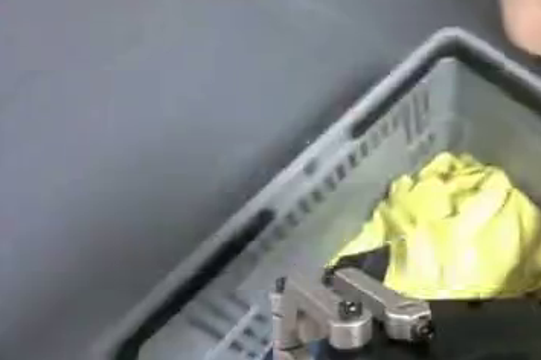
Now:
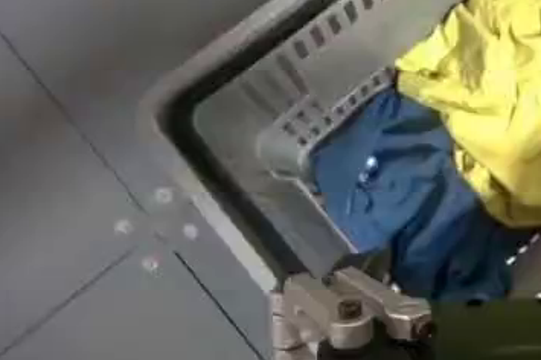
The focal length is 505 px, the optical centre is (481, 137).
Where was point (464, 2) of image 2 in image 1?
[384, 199]
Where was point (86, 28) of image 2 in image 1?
[40, 286]
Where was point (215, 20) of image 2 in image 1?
[166, 254]
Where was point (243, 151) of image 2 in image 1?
out of view
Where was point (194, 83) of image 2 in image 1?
[140, 325]
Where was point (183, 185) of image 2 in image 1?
out of view
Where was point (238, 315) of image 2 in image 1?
out of view
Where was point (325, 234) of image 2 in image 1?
out of view
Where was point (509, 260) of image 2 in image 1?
out of view
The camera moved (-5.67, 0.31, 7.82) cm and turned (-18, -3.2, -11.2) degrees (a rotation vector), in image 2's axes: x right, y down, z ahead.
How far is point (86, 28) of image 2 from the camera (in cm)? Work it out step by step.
In image 1: (40, 286)
Lens distortion: too large to triangulate
Depth by eye ≈ 56.1 cm
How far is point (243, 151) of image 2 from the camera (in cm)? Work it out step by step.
In image 1: out of view, so can't triangulate
Depth by eye ≈ 39.0 cm
